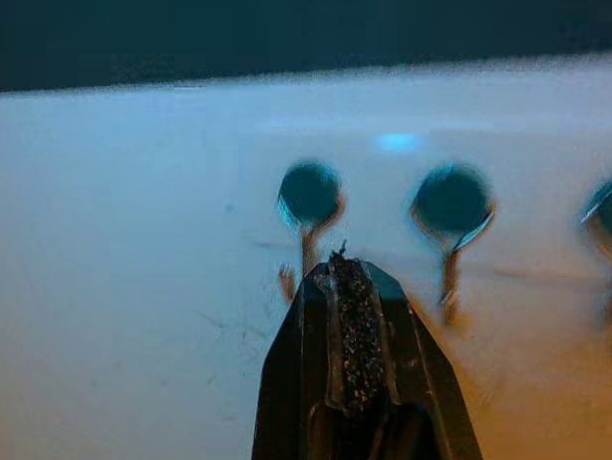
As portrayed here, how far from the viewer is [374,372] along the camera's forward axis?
7.2 centimetres

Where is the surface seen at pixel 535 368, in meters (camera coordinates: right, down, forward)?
(0.063, 0.038, 0.112)

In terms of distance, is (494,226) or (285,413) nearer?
(285,413)

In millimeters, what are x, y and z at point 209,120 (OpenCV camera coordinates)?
(-36, -41, 149)

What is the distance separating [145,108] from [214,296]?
8.1 cm

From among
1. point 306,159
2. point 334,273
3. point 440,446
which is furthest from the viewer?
point 306,159

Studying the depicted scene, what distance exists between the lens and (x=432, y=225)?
117 millimetres

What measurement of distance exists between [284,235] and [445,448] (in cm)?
8.6

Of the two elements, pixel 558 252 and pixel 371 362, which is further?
pixel 558 252

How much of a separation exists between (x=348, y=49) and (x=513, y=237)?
0.254ft

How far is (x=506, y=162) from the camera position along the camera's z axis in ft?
0.367

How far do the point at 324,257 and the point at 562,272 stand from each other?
0.067 metres

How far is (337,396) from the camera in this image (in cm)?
6.8

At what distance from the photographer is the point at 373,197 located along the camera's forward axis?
0.407 ft

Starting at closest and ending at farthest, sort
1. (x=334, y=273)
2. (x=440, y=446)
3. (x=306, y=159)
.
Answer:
(x=440, y=446), (x=334, y=273), (x=306, y=159)

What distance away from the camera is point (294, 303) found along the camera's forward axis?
90 mm

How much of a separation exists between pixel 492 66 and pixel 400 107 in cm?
2.8

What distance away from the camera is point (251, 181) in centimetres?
14.2

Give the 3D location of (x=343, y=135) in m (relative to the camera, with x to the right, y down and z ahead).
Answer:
(0.012, -0.030, 0.128)

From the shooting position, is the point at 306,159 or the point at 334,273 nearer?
the point at 334,273

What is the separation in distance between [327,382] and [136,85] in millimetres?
146

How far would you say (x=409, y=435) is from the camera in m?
0.067

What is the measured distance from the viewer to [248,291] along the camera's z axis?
14.7 centimetres
